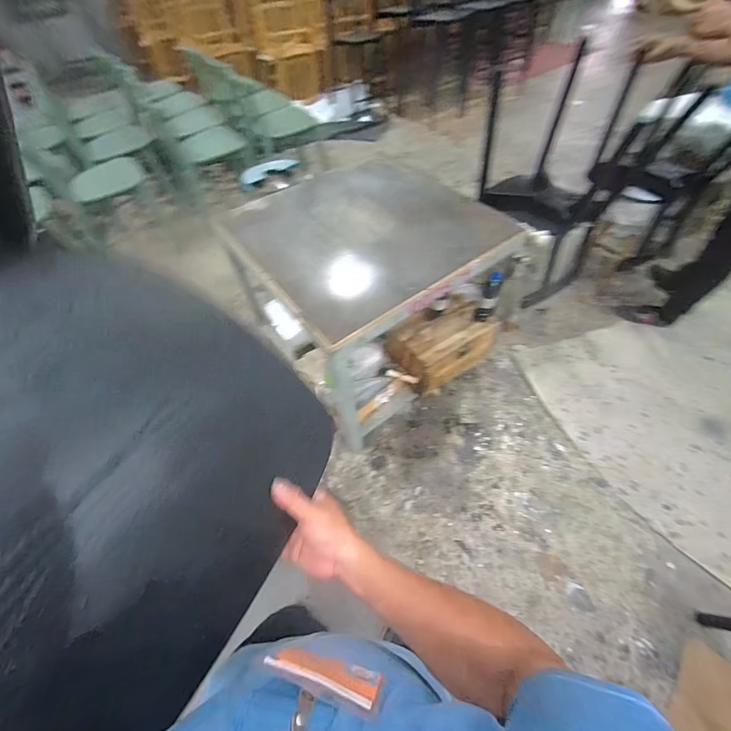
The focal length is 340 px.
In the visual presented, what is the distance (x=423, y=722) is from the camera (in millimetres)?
225

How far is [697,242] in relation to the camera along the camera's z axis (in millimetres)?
1648

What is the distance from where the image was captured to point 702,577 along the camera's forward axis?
1154 millimetres

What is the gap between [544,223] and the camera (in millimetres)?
1337

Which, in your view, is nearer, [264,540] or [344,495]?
[264,540]

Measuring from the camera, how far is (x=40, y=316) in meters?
0.298

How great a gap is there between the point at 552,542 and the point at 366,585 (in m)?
1.133

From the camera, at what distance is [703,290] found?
1.528 metres

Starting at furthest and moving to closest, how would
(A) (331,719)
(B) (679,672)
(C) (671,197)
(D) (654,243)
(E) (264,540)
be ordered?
(D) (654,243) → (C) (671,197) → (B) (679,672) → (E) (264,540) → (A) (331,719)

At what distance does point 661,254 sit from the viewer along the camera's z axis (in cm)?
189.7

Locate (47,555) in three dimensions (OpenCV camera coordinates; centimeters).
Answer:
(-25.8, 15.5, 28.0)

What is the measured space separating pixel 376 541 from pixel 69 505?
115.5 centimetres

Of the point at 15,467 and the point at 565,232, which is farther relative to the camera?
the point at 565,232

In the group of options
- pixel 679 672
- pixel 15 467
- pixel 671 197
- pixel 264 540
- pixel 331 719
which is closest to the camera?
pixel 331 719

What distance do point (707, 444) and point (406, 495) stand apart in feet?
4.378

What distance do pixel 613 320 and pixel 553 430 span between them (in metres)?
1.015

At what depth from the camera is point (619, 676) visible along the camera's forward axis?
101.1cm

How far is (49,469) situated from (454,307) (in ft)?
4.075

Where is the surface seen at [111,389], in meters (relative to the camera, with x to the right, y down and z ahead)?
(-0.237, 0.023, 0.321)

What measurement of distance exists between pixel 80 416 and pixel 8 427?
1.78 inches

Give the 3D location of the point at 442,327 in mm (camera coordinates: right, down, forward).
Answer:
(293, -142, 1307)

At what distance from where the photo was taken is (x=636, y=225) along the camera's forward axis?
1.667 meters

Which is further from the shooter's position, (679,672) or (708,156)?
(708,156)
